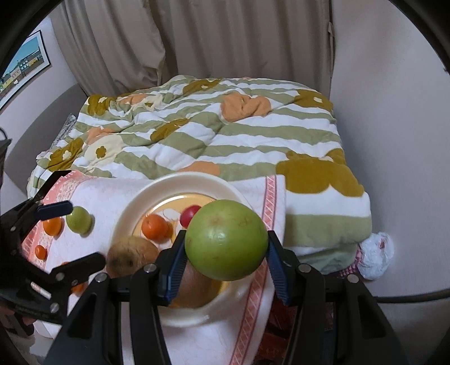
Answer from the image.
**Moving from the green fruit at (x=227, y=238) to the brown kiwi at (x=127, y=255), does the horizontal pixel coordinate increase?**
no

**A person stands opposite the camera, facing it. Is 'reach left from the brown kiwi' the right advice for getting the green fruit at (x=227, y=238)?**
yes

